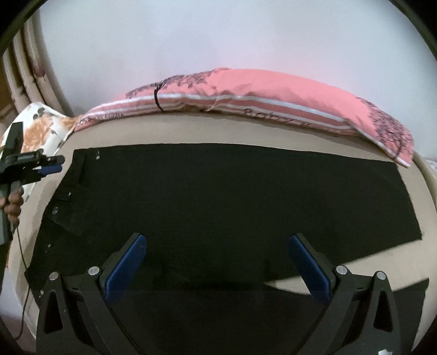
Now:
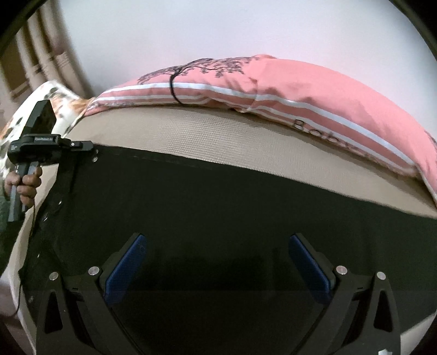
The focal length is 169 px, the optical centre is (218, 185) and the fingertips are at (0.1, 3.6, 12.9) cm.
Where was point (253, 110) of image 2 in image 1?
[216, 107]
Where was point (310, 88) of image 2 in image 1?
[251, 85]
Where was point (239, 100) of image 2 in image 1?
[205, 102]
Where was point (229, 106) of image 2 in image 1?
[199, 108]
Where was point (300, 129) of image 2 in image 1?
[249, 114]
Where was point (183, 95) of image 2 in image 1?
[165, 103]
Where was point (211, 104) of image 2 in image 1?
[186, 108]
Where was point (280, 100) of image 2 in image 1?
[233, 97]
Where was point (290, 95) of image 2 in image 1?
[238, 93]
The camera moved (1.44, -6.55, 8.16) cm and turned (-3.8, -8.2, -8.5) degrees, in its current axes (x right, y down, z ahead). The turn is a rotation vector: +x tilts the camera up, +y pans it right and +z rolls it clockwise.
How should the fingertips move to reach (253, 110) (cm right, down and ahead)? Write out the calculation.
Same point in image 1: (216, 107)
Lens distortion: too large to triangulate
Depth by eye ~ 20.5 cm
Right of the camera ~ 4.7 cm
Down from the camera ~ -9.9 cm
From the fingertips = (right, down, depth) - fingertips = (4.7, -9.9, 20.5) - (0.1, 3.6, 12.9) = (4.6, -13.5, 7.6) cm
Between the fingers? no
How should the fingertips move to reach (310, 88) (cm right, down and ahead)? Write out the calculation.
Same point in image 1: (251, 85)
Lens distortion: too large to triangulate
Depth by eye ~ 14.9 cm
Right of the camera ~ 10.6 cm
Down from the camera ~ -11.2 cm
From the fingertips = (right, down, depth) - fingertips = (10.6, -11.2, 14.9) - (0.1, 3.6, 12.9) = (10.5, -14.8, 2.0) cm
Between the fingers? no
